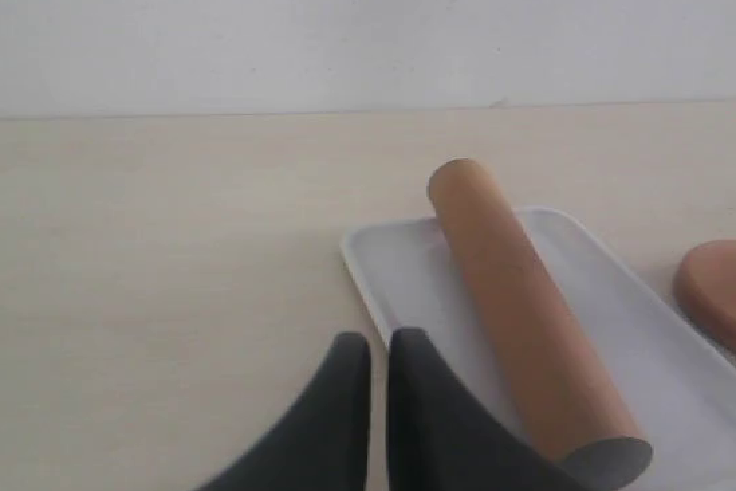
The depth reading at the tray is 35.5 cm.
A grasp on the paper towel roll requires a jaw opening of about 4.6 cm.
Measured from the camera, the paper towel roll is 31.2 cm away.
